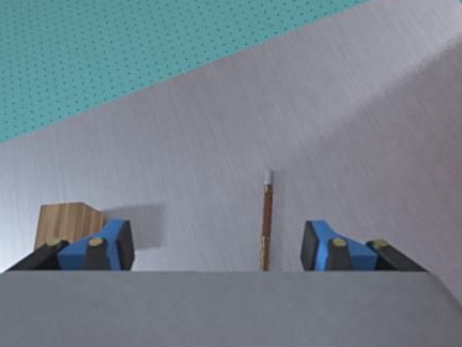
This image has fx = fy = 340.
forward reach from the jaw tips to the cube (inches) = 4.0
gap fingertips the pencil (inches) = 4.9
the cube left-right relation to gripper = left
